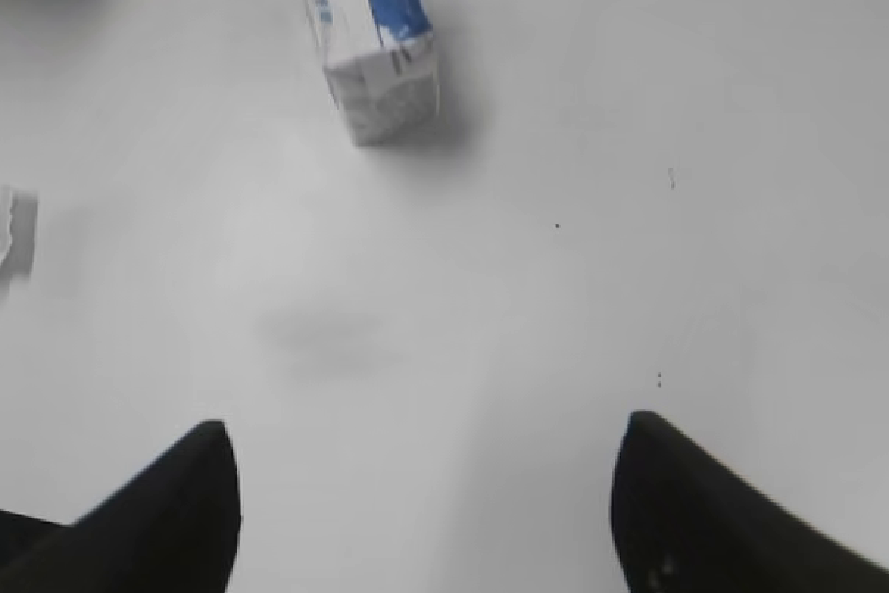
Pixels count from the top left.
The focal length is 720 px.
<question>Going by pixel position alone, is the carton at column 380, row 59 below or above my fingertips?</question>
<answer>above</answer>
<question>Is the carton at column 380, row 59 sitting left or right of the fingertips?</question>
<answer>left</answer>
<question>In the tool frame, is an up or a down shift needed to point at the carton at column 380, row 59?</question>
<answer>up</answer>
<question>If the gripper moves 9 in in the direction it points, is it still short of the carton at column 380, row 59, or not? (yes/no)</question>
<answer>no</answer>
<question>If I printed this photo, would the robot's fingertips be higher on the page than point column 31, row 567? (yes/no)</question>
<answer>yes</answer>
